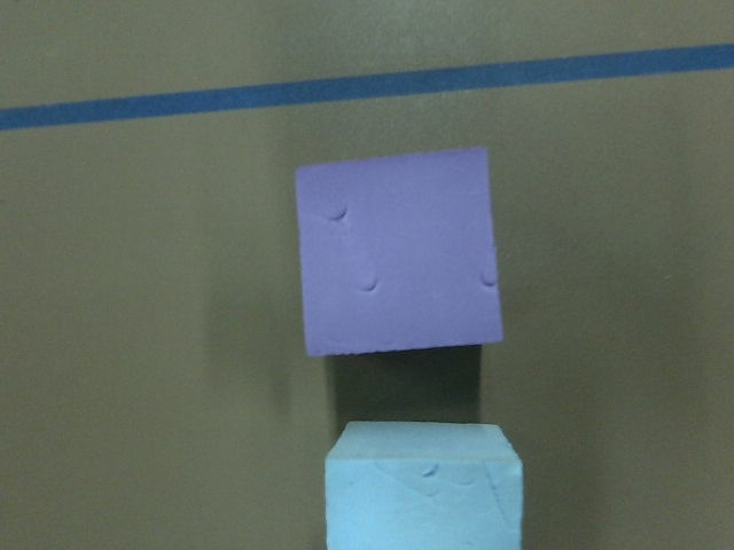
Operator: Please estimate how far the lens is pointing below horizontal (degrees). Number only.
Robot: 86
